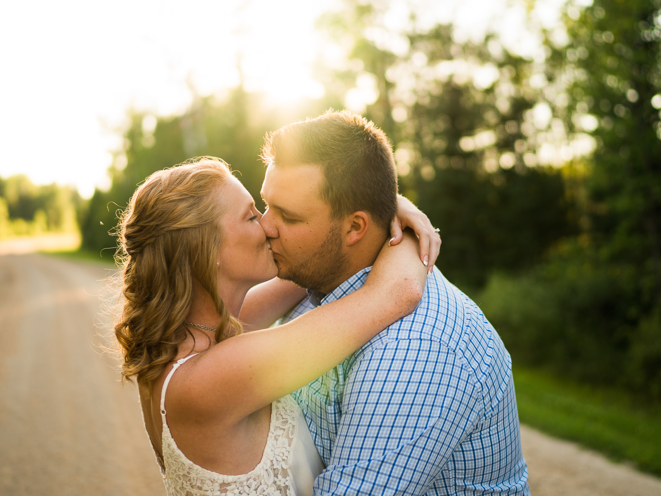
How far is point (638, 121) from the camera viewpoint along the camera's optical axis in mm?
14993

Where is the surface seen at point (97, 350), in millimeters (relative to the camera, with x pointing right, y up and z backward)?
(-4935, -2154, -11519)

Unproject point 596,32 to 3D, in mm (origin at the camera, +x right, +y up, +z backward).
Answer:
(7093, 5783, -15195)

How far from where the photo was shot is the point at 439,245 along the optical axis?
2417 millimetres

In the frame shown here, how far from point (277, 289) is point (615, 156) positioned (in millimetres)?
15601

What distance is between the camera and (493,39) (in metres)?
25.5

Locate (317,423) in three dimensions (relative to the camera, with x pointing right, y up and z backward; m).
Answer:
(-0.05, -0.69, -2.19)

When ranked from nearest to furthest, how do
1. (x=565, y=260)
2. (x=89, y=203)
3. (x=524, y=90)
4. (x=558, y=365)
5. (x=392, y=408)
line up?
(x=392, y=408), (x=558, y=365), (x=565, y=260), (x=524, y=90), (x=89, y=203)

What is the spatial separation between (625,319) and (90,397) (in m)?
13.6

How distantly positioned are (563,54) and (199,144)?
18.4 metres

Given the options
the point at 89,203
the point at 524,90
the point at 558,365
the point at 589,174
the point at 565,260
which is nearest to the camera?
the point at 558,365

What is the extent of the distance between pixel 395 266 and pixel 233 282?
67cm

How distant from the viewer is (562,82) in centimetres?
2802

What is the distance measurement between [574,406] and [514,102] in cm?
2050

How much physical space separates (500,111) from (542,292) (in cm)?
1275

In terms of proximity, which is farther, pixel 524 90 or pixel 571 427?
pixel 524 90

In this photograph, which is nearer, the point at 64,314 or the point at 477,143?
the point at 64,314

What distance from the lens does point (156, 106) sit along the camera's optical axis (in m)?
38.6

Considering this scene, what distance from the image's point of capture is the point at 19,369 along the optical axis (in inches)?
397

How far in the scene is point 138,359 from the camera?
79.5 inches

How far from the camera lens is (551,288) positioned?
16699mm

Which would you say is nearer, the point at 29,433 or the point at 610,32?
the point at 29,433

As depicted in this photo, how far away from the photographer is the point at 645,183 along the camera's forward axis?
15.4 meters
